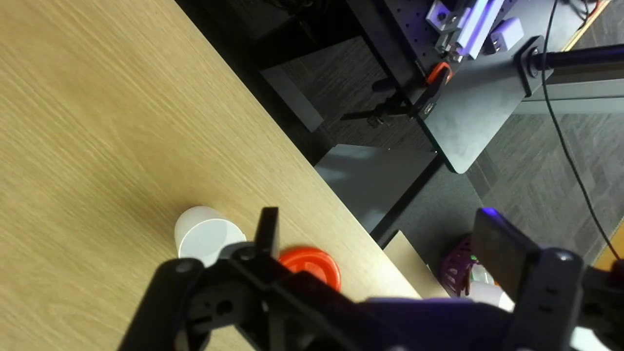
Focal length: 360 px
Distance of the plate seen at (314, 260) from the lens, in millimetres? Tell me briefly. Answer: Measured from the camera, the plate seen at (314, 260) is 543 mm away.
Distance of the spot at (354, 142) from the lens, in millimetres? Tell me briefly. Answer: Measured from the camera, the spot at (354, 142) is 1402 mm away.
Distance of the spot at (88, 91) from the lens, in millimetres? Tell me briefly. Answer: Measured from the camera, the spot at (88, 91) is 387 mm away.
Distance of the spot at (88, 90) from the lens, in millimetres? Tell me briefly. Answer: Measured from the camera, the spot at (88, 90) is 387 mm away.
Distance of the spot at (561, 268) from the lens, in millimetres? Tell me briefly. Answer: Measured from the camera, the spot at (561, 268) is 108 mm away.
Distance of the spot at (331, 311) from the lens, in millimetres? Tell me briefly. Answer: Measured from the camera, the spot at (331, 311) is 84 mm away.
